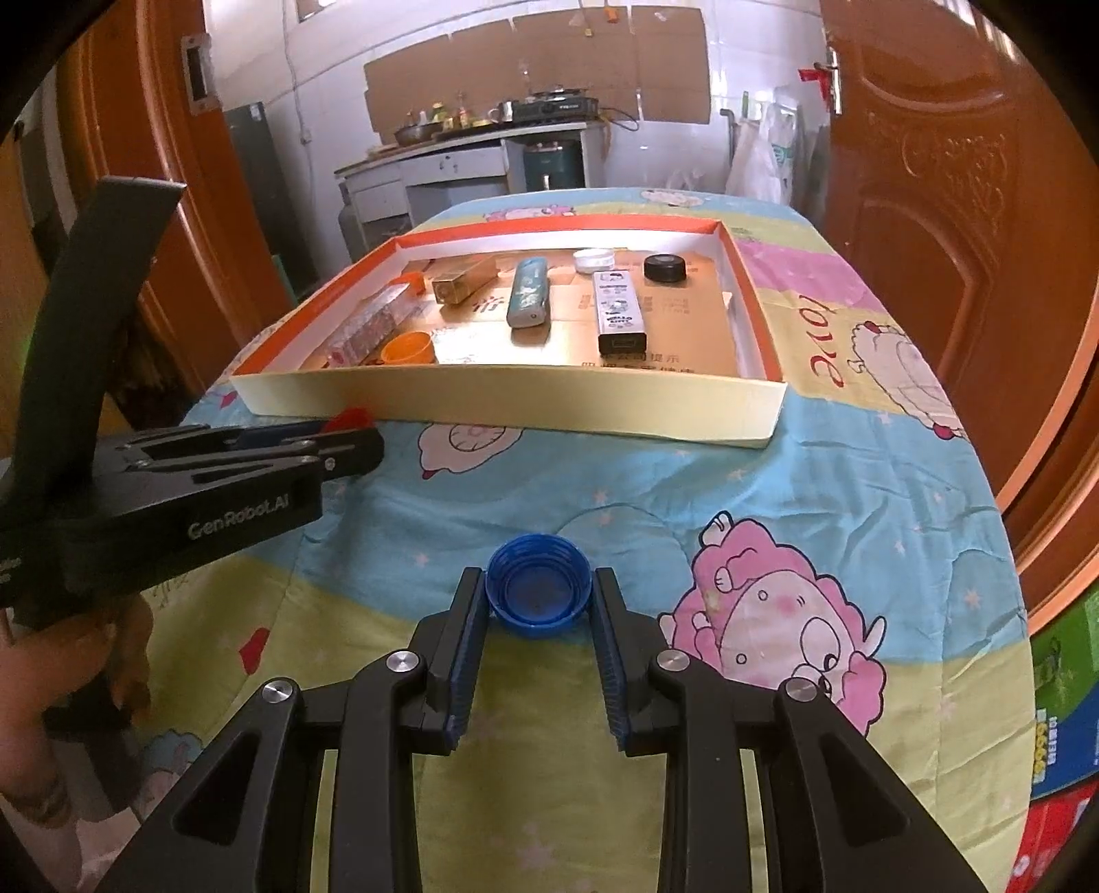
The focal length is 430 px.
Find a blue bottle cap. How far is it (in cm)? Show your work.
Pixel: (536, 578)
Edge pixels: (538, 534), (538, 637)
Apparent size = 637 - 534 = 103 px
Actual size ≈ 3.0 cm
Distance from the camera = focal length * actual size / apparent size = 430 * 3.0 / 103 = 12.5 cm
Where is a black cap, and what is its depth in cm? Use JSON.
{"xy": [661, 268], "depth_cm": 25.4}
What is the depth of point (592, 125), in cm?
124.6
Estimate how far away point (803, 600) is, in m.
0.113
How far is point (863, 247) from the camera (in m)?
0.589
